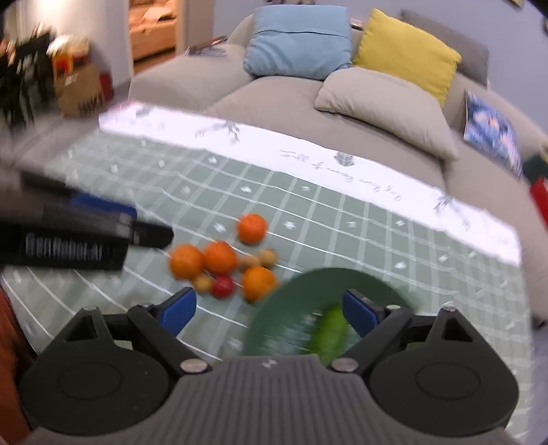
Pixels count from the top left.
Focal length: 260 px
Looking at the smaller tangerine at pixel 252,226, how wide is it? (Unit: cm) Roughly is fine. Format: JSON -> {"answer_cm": 4}
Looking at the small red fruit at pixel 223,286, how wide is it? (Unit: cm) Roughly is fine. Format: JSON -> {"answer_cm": 3}
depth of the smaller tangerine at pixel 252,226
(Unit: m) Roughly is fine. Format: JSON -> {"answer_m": 0.34}
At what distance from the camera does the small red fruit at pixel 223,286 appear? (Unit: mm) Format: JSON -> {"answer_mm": 293}
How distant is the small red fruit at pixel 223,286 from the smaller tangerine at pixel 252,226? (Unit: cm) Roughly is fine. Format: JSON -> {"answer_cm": 9}
